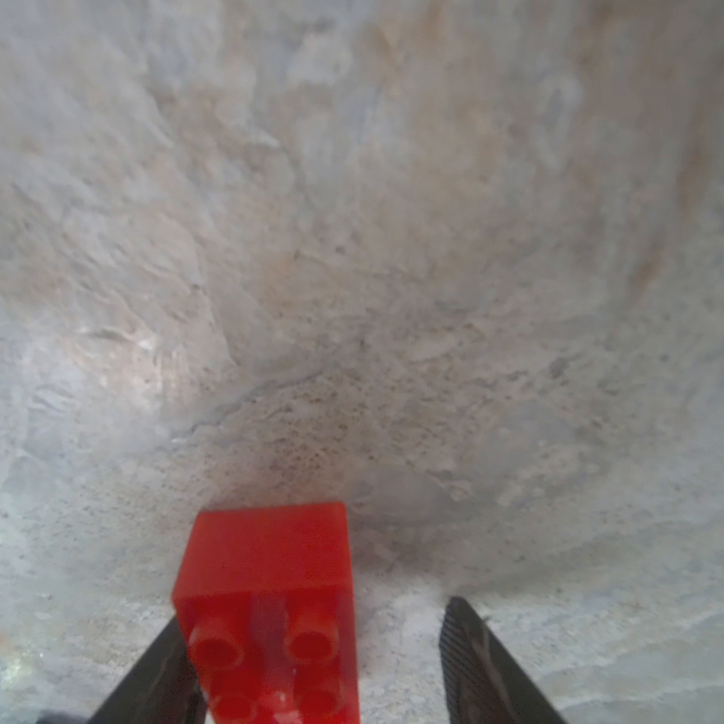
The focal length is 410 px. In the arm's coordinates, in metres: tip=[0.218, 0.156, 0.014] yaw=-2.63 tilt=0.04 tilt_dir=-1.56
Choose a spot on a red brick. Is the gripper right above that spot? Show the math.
Red brick: pixel (269, 603)
Spot straight below the gripper: (327, 614)
Gap right in the image ≈ -0.011 m
Gap up in the image ≈ 0.021 m
Image right, in the arm's axes = (cos(yaw), sin(yaw)) = (cos(-2.63), sin(-2.63)) = (-0.872, -0.490)
Image up, in the arm's axes = (-sin(yaw), cos(yaw)) = (0.490, -0.872)
Move = gap right × image right + gap up × image up = -0.011 × (-0.872, -0.490) + 0.021 × (0.490, -0.872) = (0.020, -0.013) m
New position = tip + move = (0.218, 0.156) + (0.020, -0.013) = (0.238, 0.143) m
Length of the move = √(0.020² + (-0.013)²) = 0.024 m
Lined up (within 0.02 m)? 0.024 ≥ 0.02, so no
